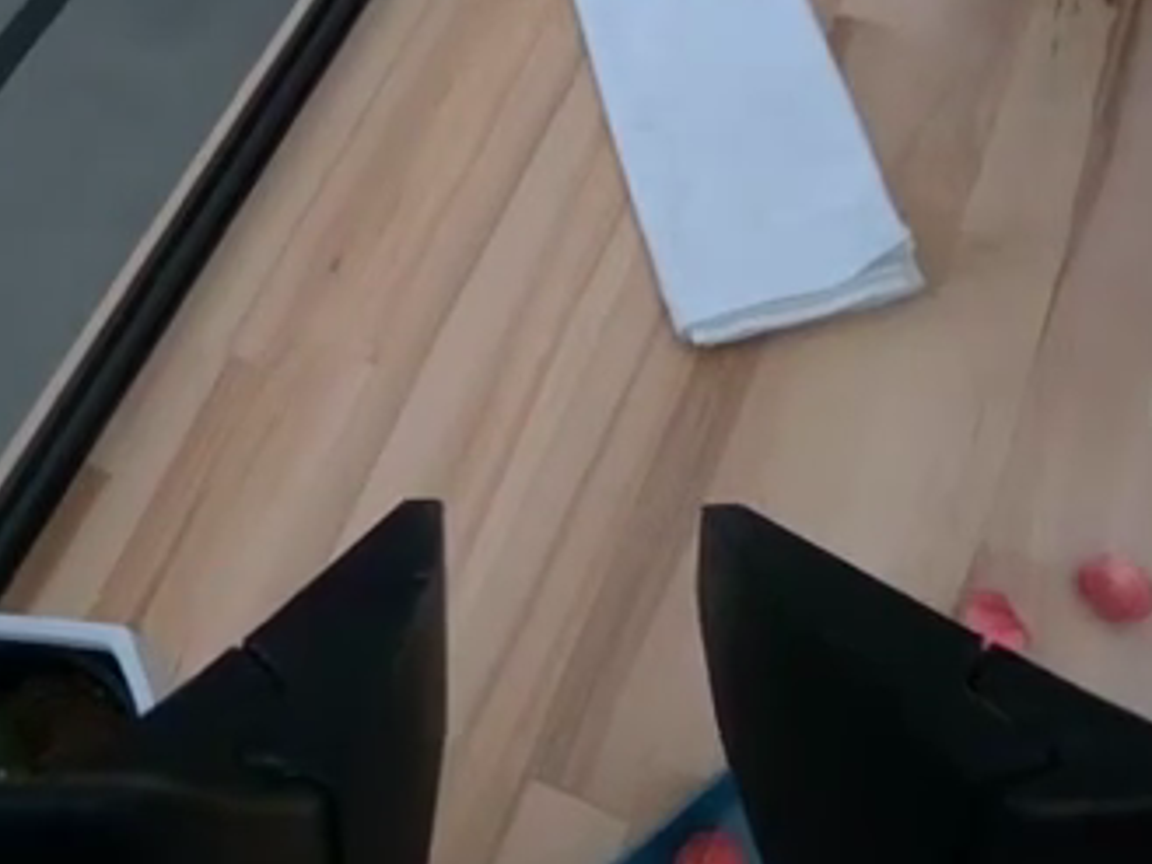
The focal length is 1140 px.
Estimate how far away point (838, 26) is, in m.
0.598
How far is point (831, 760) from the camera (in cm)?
7.7
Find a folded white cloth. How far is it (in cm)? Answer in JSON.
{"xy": [744, 131], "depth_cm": 56.7}
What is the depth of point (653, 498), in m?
0.495
